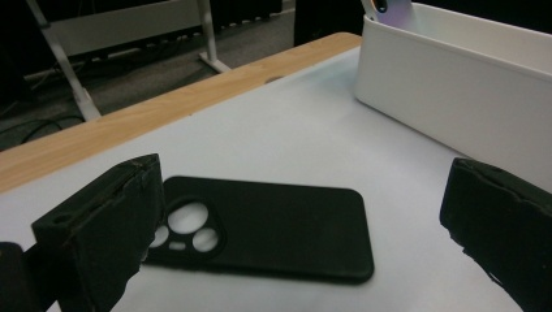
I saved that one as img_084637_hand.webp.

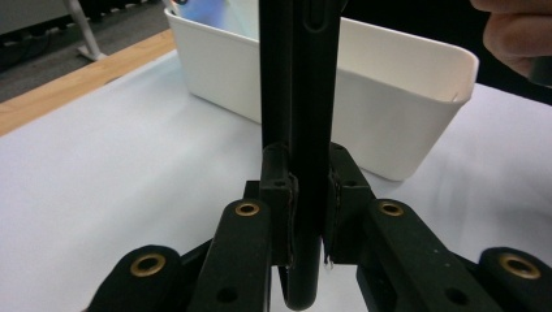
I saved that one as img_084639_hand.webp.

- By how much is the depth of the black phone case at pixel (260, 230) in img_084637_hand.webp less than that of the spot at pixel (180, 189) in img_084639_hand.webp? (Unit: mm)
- 44 millimetres
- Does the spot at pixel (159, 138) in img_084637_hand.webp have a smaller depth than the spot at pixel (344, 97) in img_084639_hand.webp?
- no
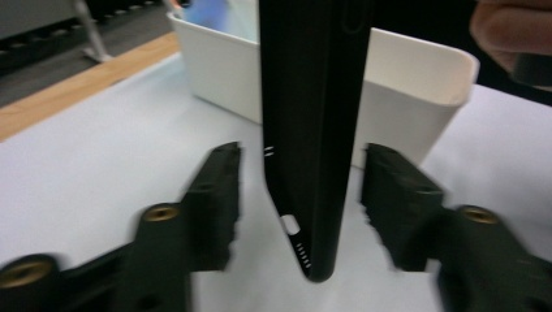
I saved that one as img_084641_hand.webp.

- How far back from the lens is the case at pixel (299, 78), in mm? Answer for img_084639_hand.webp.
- 73 millimetres
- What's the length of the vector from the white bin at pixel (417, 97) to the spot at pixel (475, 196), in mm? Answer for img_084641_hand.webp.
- 132 millimetres
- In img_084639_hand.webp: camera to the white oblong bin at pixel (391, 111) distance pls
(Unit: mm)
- 206 millimetres
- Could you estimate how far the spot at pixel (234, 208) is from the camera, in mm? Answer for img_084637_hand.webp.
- 213 millimetres
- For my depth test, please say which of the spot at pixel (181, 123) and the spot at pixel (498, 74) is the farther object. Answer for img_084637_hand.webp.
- the spot at pixel (181, 123)
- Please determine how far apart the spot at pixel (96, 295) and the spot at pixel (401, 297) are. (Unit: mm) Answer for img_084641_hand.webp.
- 196 millimetres
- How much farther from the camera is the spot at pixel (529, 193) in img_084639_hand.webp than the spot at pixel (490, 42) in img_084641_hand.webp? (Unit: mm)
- 145 millimetres
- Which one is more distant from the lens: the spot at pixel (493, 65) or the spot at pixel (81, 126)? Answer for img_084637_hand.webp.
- the spot at pixel (81, 126)
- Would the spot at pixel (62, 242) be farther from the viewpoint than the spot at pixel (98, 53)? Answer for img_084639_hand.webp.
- no
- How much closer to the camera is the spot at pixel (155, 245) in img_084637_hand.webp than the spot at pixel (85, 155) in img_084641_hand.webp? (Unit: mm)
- 81 millimetres
